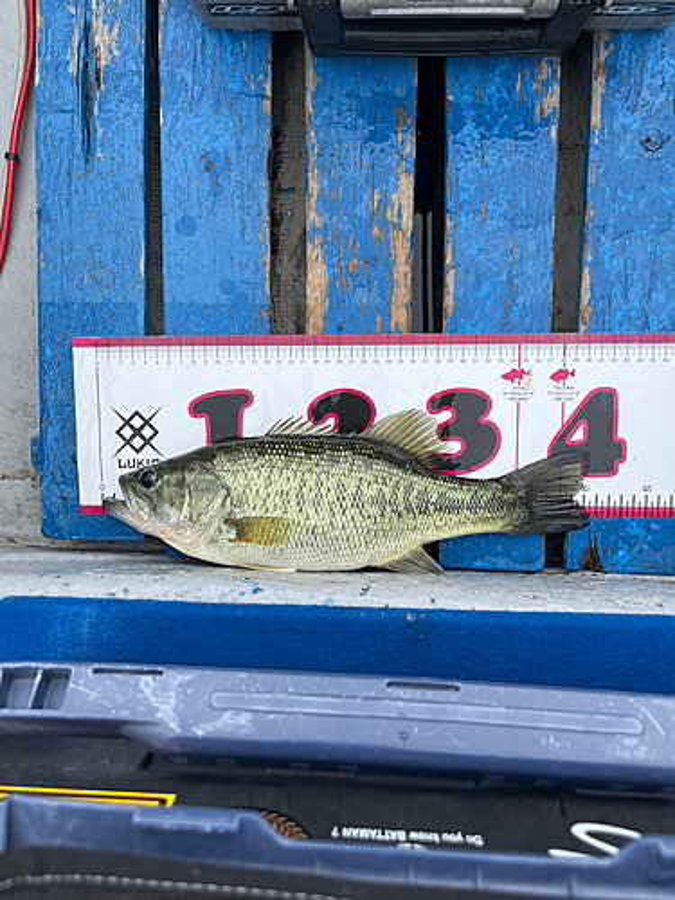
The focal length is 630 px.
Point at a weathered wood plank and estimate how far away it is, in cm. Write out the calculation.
Location: (499, 227)
Endpoints: (492, 566), (503, 58)
Size in pixels = √((503 − 492)² + (566 − 58)²) = 508 px
Physical size ≈ 42.5 cm
Depth = focal length × physical size / size in pixels = 630 × 42.5 / 508 = 52.7 cm
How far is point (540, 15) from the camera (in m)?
0.456
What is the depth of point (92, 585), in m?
0.508
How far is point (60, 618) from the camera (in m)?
0.496
